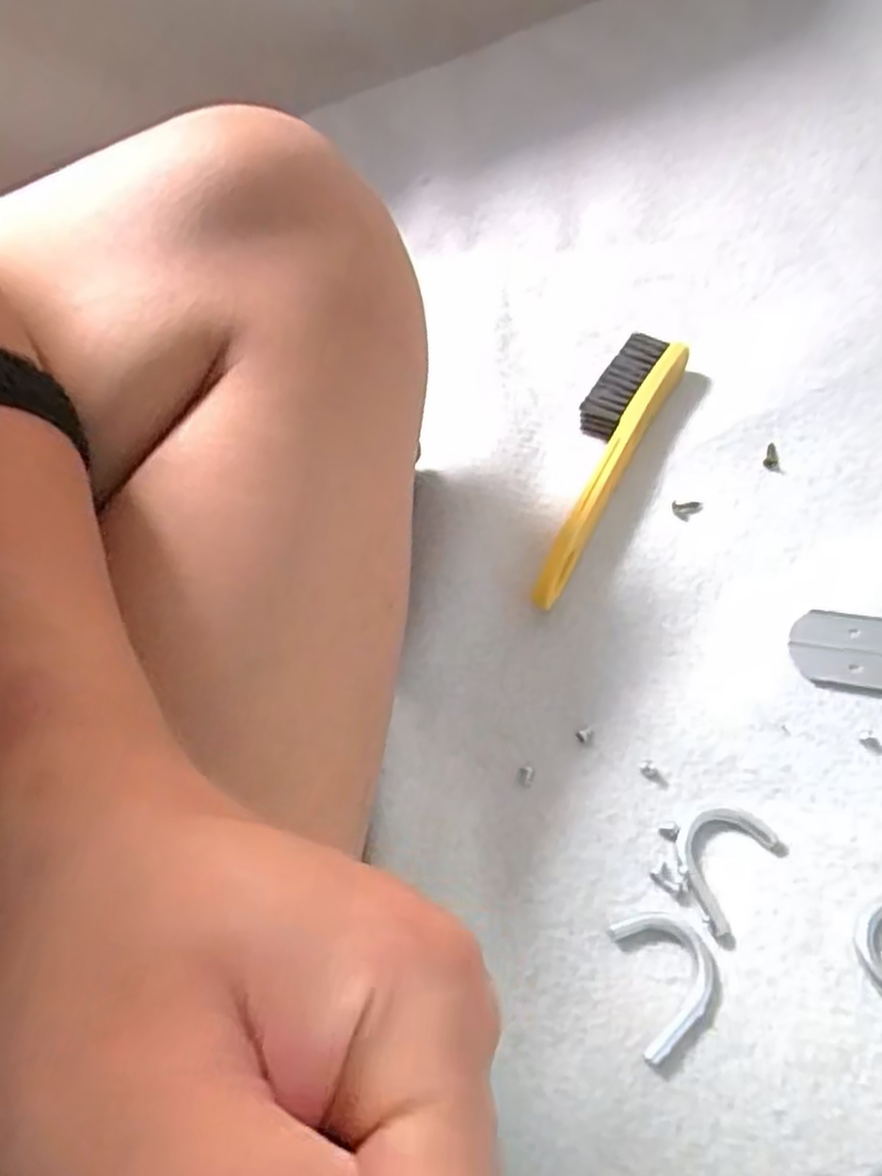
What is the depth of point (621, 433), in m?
0.355
